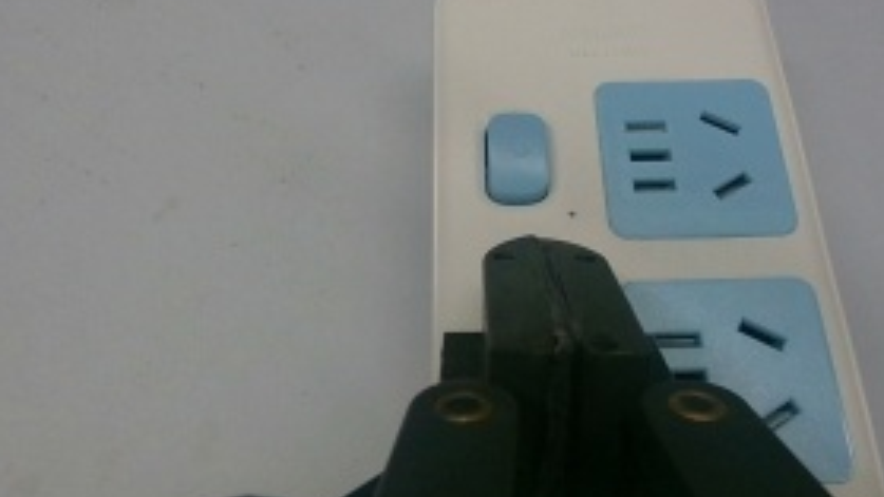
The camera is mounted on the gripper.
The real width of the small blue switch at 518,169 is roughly 1.2 cm.
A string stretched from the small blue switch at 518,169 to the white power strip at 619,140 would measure 2.1 cm.
